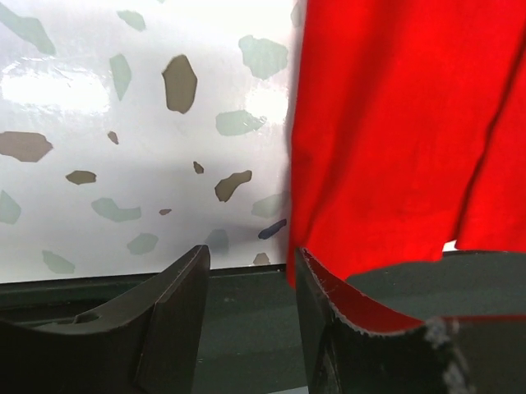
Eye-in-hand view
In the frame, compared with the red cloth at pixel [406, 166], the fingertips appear lower.
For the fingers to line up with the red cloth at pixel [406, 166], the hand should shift 3.1 inches right.
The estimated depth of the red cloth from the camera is 6.3 inches.
